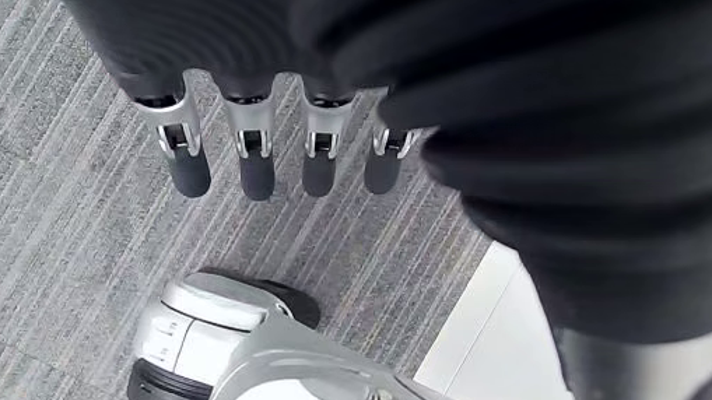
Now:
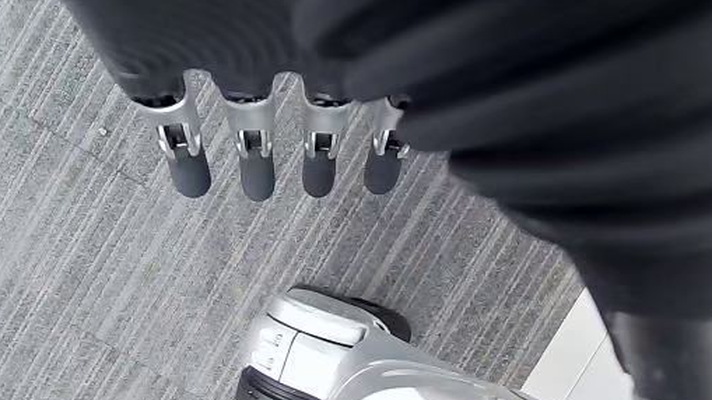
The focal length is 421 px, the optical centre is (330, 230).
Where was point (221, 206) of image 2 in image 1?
[119, 184]
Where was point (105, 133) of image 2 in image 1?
out of view
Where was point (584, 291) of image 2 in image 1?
[479, 269]
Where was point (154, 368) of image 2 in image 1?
[47, 360]
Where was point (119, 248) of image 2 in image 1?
[0, 229]
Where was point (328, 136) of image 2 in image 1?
on the gripper
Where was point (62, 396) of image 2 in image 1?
out of view
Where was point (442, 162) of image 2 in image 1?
[351, 145]
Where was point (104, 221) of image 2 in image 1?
out of view
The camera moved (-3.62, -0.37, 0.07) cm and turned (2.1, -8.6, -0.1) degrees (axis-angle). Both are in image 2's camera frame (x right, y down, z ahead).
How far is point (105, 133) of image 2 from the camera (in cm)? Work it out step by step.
Same point in image 1: out of view, so can't triangulate
Estimated depth ≈ 56.9 cm
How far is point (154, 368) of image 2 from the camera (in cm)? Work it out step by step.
Same point in image 1: (47, 360)
Lens distortion: small
With the camera's turn undone = (47, 360) rotated by (-2.1, 8.6, 0.1) degrees = (128, 365)
Disparity in x = 128 - 154 = -26 px
Pixels from centre = 128 - 330 = -202 px
Depth = (focal length * move right - pixels from centre * move ahead) / disparity = (421 * (-3.62) - (-202) * 0.07) / (-26) = (-1524.02 - (-14.14)) / (-26) = -1509.88 / (-26) = 58.1 cm
